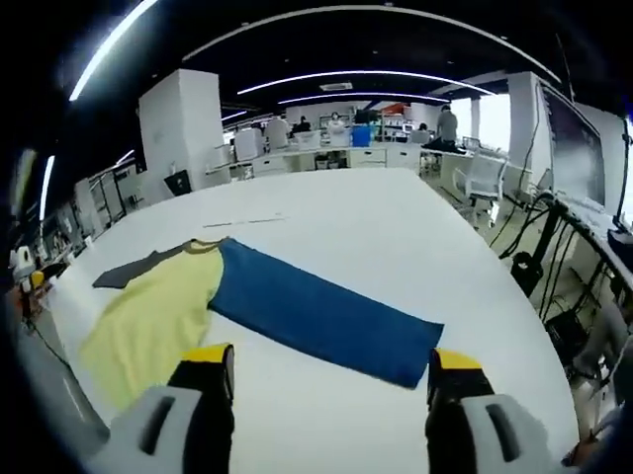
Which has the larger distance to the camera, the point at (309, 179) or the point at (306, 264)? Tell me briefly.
Looks like the point at (309, 179).
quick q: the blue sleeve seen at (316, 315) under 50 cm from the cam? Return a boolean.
True
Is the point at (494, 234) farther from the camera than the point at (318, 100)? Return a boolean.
False
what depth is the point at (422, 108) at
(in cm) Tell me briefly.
Estimated at 464.9 cm.
